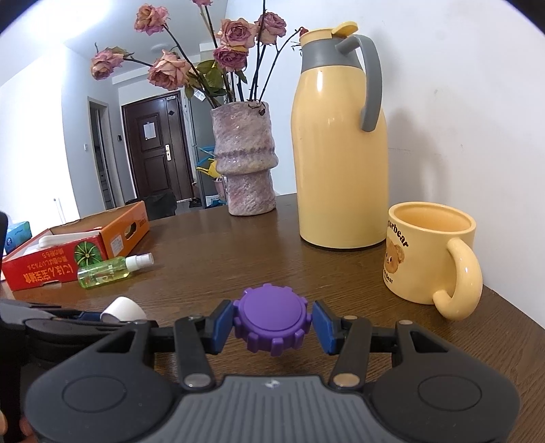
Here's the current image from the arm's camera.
depth from camera for the surface at [125, 319]
In centimeters, please. -> 17.9 cm
depth from camera for the surface at [128, 69]
In centimeters, please. -> 301.2 cm
depth from camera for the surface at [277, 153]
In centimeters, please. -> 123.4 cm
